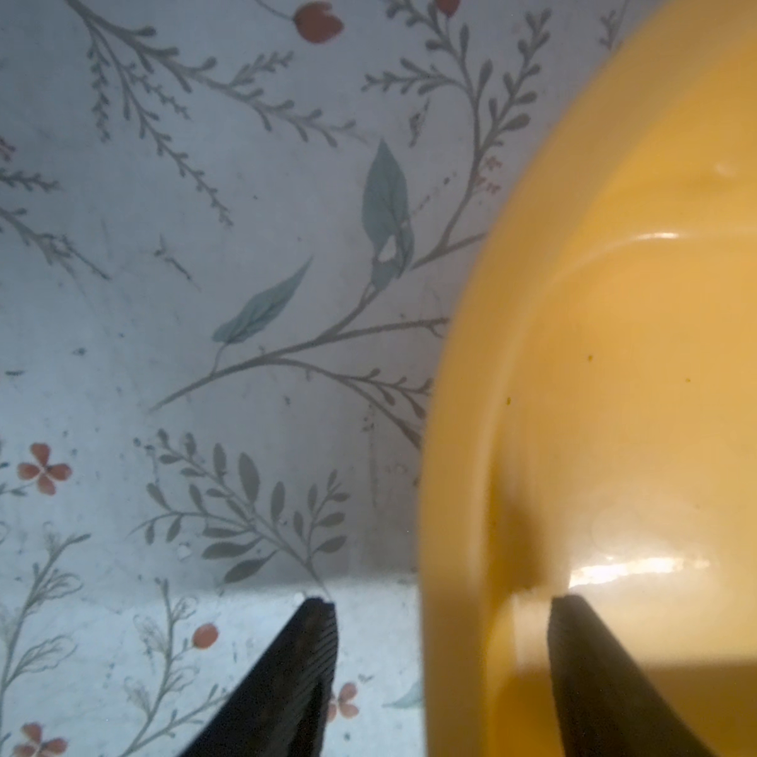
Lining my fingers up with the shallow mustard-yellow plastic storage box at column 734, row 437 takes a sideways move of 0.070 meters right.
The shallow mustard-yellow plastic storage box lies ahead of the gripper tips, along the gripper axis, by 0.021 meters.
